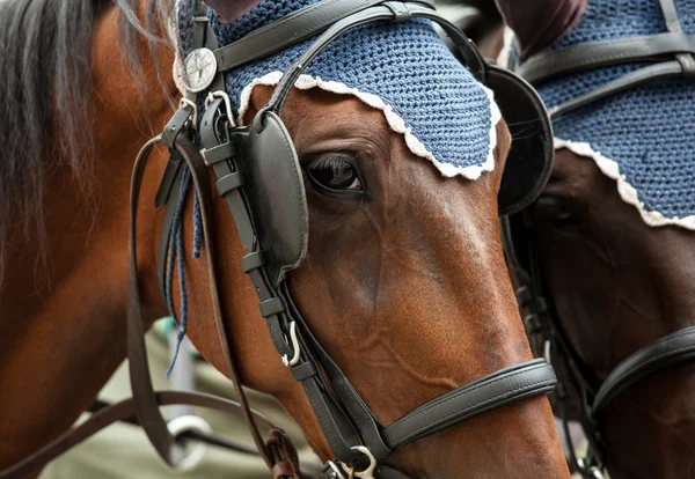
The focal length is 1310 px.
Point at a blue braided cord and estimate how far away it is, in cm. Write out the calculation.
Location: (181, 266)
Edge pixels: (167, 377), (185, 169)
Span in the image = √((185 - 167)² + (377 - 169)²) = 209 px
Actual span ≈ 18.2 cm
Depth = focal length × actual span / span in the image = 1310 × 18.2 / 209 = 114.1 cm
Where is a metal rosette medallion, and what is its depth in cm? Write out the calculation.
Location: (199, 69)
Edge pixels: (194, 91), (205, 49)
Span in the image = √((205 - 194)² + (91 - 49)²) = 43 px
Actual span ≈ 3.7 cm
Depth = focal length × actual span / span in the image = 1310 × 3.7 / 43 = 112.7 cm
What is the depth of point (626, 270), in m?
1.298
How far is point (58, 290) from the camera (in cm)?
125.0
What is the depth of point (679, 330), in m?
1.267
